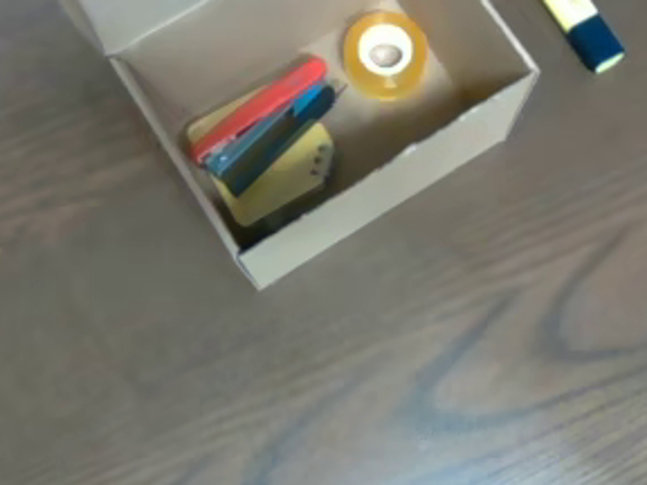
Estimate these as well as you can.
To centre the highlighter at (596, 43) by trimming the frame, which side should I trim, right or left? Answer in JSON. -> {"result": "left"}
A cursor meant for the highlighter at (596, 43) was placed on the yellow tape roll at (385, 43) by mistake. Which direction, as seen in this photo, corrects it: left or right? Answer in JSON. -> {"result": "right"}
